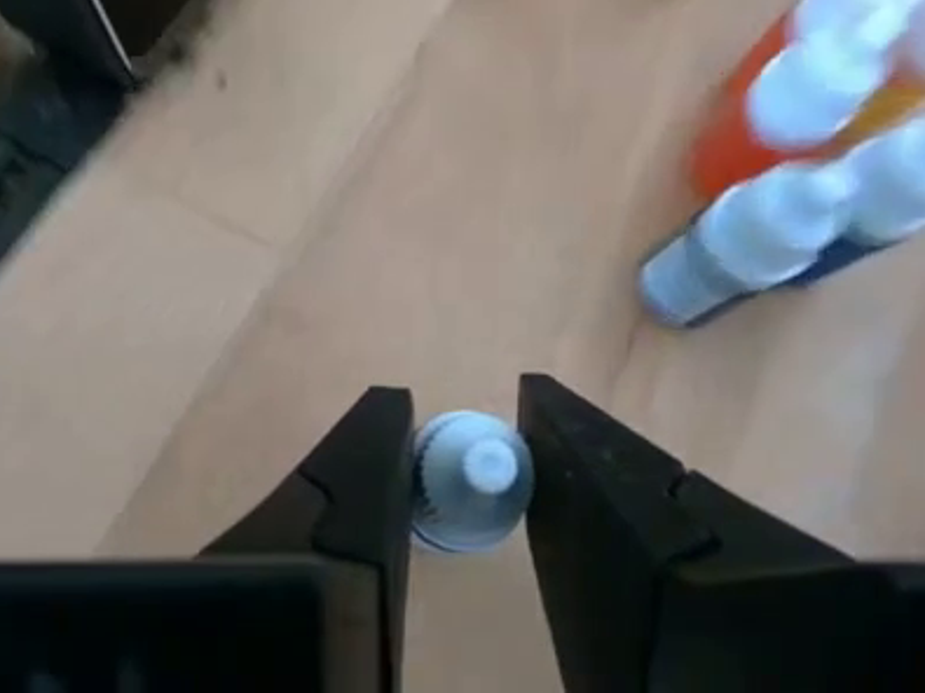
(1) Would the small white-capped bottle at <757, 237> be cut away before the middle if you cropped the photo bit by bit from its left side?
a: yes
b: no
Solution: b
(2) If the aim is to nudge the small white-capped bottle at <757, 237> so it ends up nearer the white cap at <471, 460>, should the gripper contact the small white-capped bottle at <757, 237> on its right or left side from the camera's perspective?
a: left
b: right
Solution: b
